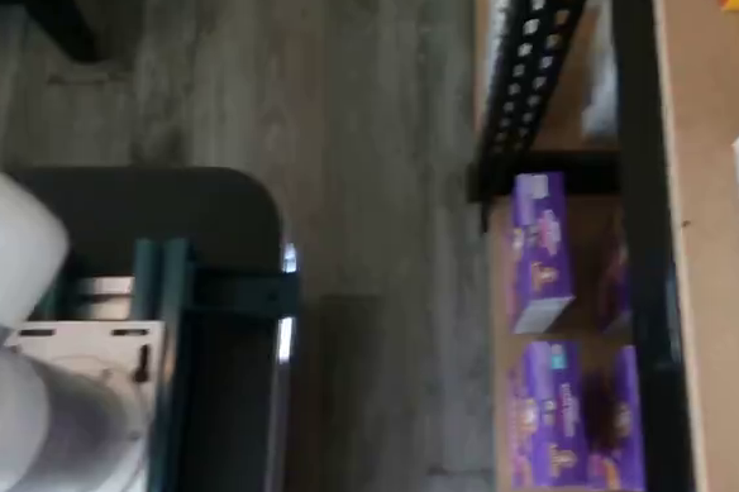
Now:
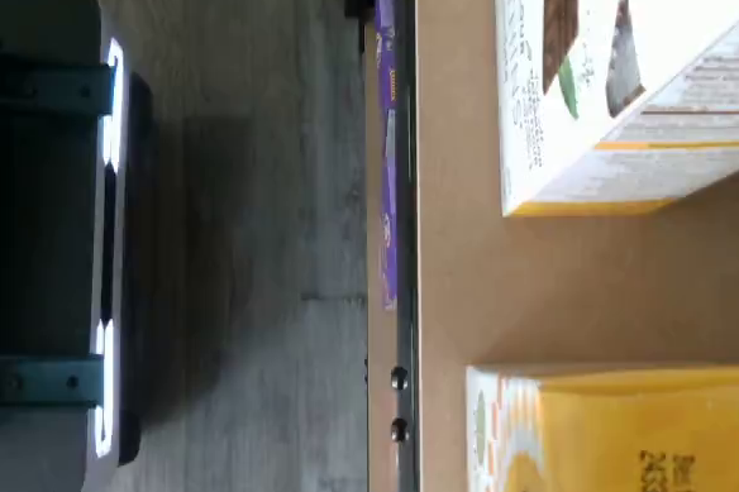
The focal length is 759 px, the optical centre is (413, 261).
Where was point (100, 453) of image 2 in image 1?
out of view
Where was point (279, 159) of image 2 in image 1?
[406, 335]
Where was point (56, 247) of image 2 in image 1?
[236, 438]
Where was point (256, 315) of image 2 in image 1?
[383, 489]
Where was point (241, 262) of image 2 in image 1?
[369, 435]
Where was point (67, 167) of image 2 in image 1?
[249, 363]
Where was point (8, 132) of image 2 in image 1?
[199, 331]
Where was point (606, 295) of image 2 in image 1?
out of view
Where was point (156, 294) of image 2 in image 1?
[289, 466]
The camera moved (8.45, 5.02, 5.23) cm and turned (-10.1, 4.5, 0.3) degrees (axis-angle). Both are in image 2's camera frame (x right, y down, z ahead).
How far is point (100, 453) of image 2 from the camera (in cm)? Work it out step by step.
Same point in image 1: out of view, so can't triangulate
Depth ≈ 65.6 cm
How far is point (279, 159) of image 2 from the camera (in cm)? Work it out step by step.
Same point in image 1: (406, 335)
Lens distortion: small
Corrected for the turn = (406, 335) rotated by (10.1, -4.5, -0.3) degrees = (346, 201)
Shift in x = 346 - 279 = 67 px
Pixels from centre = 346 - 413 = -67 px
Depth = (focal length · move right - pixels from centre · move ahead) / shift = (759 · 8.45 - (-67) · 5.23) / 67 = (6413.55 - (-350.41)) / 67 = 6763.96 / 67 = 101.0 cm
